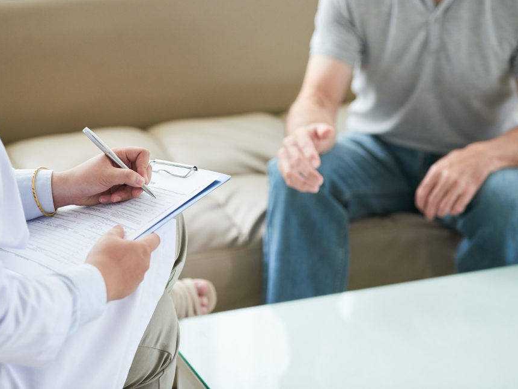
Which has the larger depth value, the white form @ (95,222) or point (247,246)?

The more distant is point (247,246).

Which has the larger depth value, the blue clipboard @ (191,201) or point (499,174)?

The more distant is point (499,174).

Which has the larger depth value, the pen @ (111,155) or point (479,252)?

The more distant is point (479,252).

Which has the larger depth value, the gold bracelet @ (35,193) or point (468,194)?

The more distant is point (468,194).

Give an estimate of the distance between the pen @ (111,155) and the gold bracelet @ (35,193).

Around 4.6 inches.

